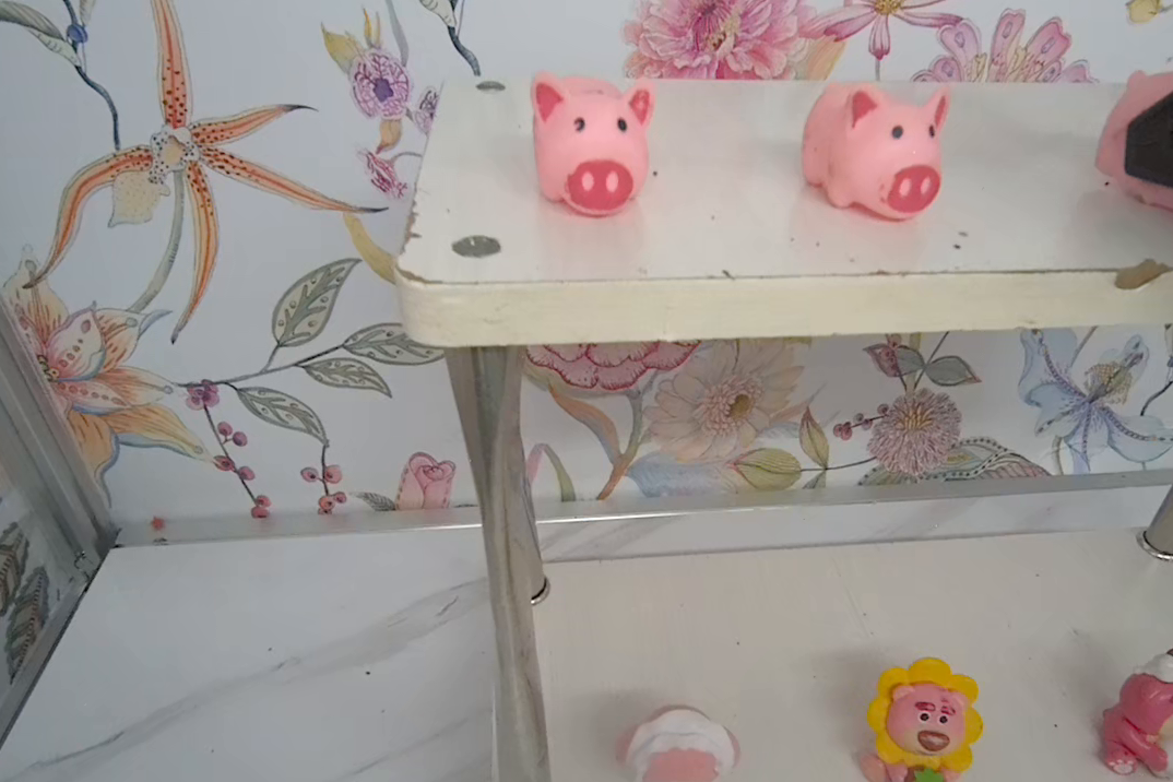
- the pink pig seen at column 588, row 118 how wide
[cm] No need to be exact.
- About 3 cm.
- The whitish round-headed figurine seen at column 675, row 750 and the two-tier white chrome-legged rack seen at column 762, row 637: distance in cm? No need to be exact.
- About 14 cm.
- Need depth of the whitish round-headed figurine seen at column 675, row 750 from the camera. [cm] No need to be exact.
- About 34 cm.
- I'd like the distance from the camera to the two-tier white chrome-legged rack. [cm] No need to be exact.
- About 46 cm.
